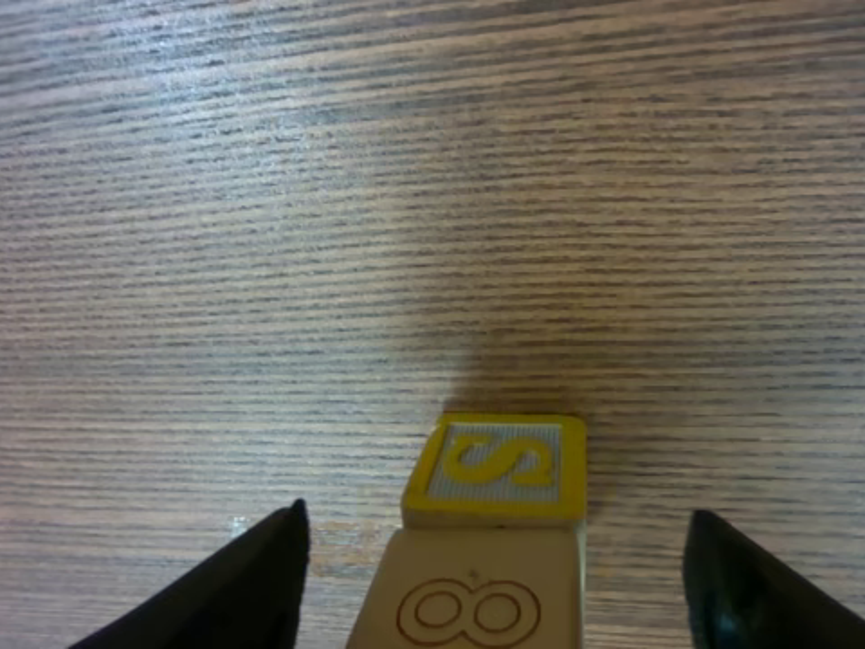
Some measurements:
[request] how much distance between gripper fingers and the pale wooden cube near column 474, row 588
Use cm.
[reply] 1.5 cm
